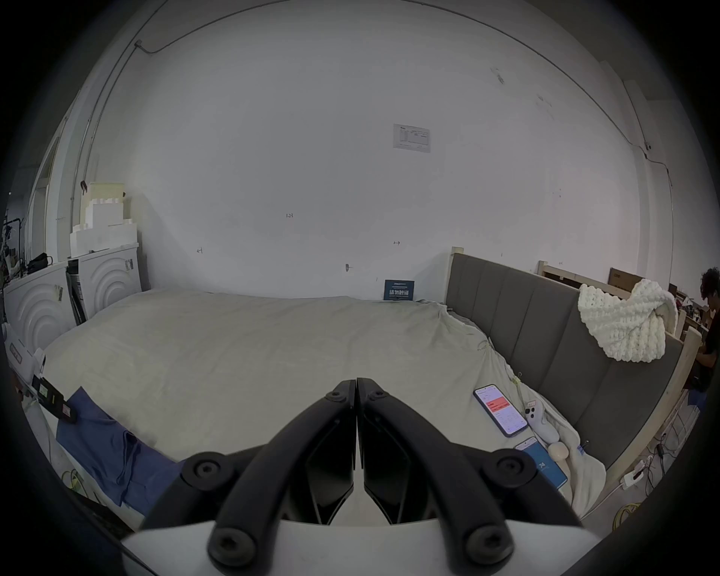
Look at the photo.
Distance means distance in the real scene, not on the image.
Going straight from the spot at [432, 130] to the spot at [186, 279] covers 187.8cm.
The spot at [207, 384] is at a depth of 42.8cm.
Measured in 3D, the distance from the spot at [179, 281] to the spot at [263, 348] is 114.6cm.
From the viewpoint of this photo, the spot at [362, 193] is 110.1cm away.
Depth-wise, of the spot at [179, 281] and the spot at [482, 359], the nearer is the spot at [482, 359].
